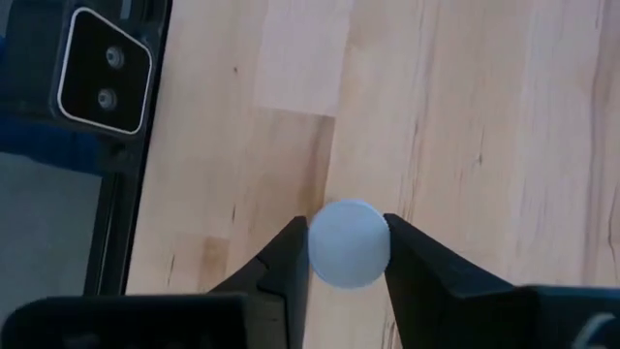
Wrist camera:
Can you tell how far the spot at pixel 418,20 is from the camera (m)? About 0.16 meters from the camera.
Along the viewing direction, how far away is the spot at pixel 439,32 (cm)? The spot at pixel 439,32 sits about 15 centimeters away.
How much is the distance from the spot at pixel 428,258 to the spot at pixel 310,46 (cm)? Around 12 centimeters.
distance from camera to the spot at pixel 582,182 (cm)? Approximately 15 centimeters.
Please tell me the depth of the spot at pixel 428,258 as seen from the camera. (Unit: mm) Close to 73 millimeters.
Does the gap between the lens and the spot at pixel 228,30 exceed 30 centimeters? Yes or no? no
